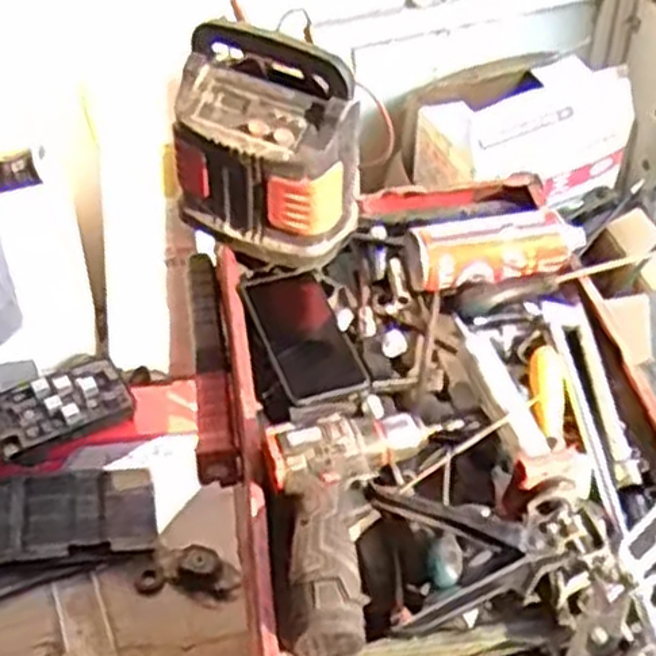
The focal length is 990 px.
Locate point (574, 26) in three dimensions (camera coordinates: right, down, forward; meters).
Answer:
(0.537, -0.658, 2.149)

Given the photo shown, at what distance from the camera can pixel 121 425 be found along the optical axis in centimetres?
170.6

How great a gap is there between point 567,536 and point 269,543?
232 millimetres

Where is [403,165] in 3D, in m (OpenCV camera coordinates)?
(0.153, -0.329, 1.998)

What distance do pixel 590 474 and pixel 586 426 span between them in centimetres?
5.1

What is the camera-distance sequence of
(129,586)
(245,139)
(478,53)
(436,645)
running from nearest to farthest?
(436,645), (245,139), (129,586), (478,53)

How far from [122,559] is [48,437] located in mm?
238

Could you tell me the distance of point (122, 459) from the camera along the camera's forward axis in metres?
1.745

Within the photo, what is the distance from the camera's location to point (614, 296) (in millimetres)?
1807

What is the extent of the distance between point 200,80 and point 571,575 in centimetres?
58.0

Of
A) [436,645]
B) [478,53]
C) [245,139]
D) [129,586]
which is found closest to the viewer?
[436,645]

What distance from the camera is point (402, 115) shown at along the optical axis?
2011mm

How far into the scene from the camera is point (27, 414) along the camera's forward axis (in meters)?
1.655

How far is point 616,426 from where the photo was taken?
0.887 m

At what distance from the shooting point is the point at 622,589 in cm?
76.0

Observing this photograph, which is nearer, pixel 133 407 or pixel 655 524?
pixel 655 524

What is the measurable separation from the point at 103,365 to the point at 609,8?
4.326 feet

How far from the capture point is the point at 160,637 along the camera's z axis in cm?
160.2

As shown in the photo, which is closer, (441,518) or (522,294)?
(441,518)

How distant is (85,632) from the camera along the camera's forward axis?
5.225 ft

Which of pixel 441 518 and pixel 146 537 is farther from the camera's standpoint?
pixel 146 537

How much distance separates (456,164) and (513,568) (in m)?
1.183

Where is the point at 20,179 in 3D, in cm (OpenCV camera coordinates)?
(-44.4, -21.5, 141.0)
